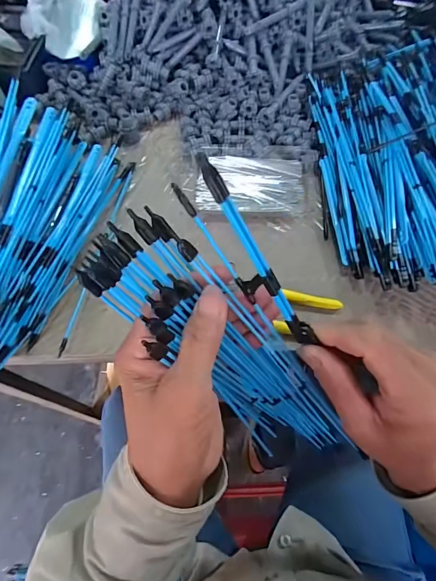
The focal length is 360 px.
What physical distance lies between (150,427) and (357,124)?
41.9 centimetres

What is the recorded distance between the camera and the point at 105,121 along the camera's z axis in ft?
1.583

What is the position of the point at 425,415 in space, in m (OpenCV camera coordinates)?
(0.108, 0.065, 0.187)

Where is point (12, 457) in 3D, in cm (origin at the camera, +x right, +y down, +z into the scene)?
(-58.1, 47.3, 102.3)

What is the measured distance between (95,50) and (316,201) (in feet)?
1.227

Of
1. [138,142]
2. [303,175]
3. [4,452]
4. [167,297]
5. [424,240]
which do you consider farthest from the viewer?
[4,452]

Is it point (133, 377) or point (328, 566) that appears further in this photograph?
point (328, 566)

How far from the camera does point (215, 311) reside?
0.195 metres

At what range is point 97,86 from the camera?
0.509m

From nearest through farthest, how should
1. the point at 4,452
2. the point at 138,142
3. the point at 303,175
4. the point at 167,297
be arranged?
the point at 167,297
the point at 303,175
the point at 138,142
the point at 4,452

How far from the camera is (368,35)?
524 mm

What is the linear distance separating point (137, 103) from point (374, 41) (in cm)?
35.2

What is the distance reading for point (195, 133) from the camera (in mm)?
472

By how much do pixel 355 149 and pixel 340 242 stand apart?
4.53 inches

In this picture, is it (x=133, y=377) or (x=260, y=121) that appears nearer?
(x=133, y=377)

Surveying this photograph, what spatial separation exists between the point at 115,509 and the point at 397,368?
0.168 metres

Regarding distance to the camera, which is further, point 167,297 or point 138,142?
point 138,142

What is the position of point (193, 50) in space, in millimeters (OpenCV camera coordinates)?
(-35, -343, 518)

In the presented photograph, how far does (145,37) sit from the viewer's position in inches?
19.88

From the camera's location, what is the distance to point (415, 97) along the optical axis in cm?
39.8

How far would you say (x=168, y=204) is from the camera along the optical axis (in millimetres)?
441

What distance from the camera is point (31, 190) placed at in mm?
371

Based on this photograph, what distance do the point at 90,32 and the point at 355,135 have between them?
392mm
